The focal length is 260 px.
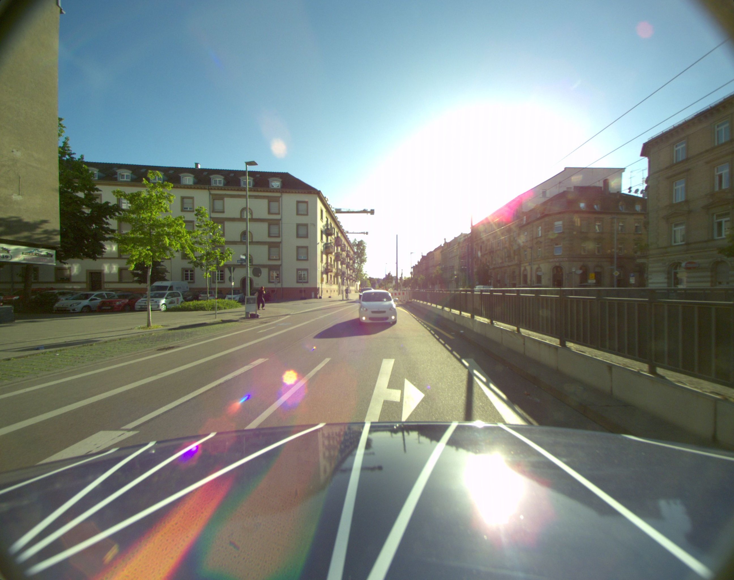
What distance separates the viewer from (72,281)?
3276 cm

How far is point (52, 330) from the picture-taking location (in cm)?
1044

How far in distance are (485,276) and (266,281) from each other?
4384cm

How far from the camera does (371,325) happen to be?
38.7 feet

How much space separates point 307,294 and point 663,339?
117ft

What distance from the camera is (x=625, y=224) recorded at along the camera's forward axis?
40.5m

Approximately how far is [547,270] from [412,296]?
30.3 metres

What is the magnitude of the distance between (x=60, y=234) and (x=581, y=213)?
5601 cm

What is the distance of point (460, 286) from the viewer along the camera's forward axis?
73676 mm

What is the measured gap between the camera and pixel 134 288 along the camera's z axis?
3371 centimetres

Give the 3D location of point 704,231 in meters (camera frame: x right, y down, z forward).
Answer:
(28.14, -5.11, 21.57)

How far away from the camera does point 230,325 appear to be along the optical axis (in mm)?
12879

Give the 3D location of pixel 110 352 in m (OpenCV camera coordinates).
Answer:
(-7.66, 1.76, 7.63)

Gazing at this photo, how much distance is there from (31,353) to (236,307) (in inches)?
550

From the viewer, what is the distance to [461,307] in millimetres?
9790

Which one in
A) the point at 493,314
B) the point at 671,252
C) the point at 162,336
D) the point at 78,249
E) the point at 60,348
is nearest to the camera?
the point at 493,314

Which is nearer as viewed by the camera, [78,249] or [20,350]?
[20,350]

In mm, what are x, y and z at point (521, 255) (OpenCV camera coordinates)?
(29131, -7137, 48951)

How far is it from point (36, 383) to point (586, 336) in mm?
10270

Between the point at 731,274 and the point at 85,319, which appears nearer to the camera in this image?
the point at 85,319

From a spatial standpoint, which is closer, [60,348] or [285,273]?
[60,348]

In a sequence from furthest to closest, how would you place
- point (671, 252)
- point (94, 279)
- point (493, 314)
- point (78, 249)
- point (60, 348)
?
1. point (94, 279)
2. point (671, 252)
3. point (78, 249)
4. point (60, 348)
5. point (493, 314)

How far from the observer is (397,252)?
132 ft
